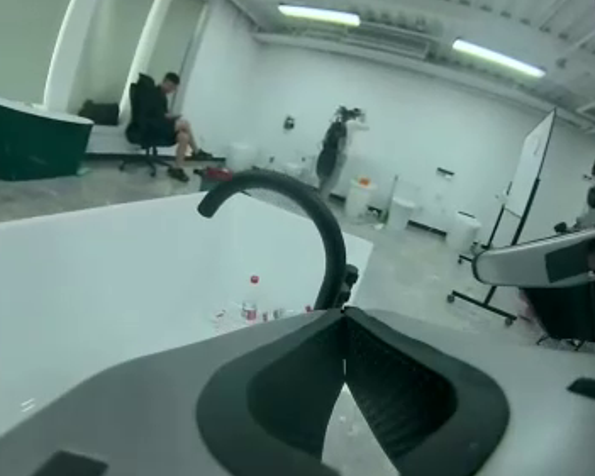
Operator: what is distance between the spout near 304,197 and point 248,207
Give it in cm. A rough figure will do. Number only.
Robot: 97
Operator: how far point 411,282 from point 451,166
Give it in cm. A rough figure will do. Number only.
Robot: 251
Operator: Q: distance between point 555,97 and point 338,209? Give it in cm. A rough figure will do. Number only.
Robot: 404
